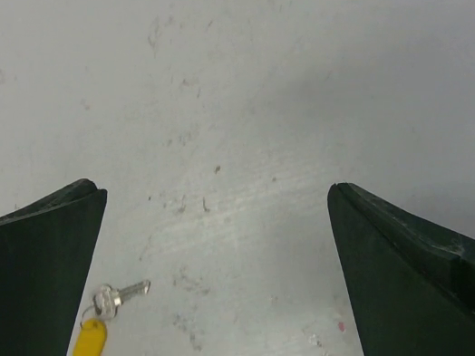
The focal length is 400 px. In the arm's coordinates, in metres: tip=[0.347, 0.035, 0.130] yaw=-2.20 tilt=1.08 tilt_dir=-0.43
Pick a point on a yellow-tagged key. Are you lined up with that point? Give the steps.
Yellow-tagged key: at (98, 333)
Spot straight below the gripper: (281, 194)
Offset right in the image ≈ -0.142 m
Offset up in the image ≈ -0.104 m
Image right, in the arm's axes = (cos(yaw), sin(yaw)) = (cos(-2.20), sin(-2.20)) = (-0.589, -0.808)
Image up, in the arm's axes = (-sin(yaw), cos(yaw)) = (0.808, -0.589)
Move = offset right · image right + offset up · image up = -0.142 · (-0.589, -0.808) + (-0.104) · (0.808, -0.589) = (0.000, 0.176) m
New position = tip + move = (0.347, 0.035) + (0.000, 0.176) = (0.347, 0.211) m
Distance to move = √(0.000² + 0.176²) = 0.176 m
Lined up (within 0.02 m)? 0.176 ≥ 0.02, so no
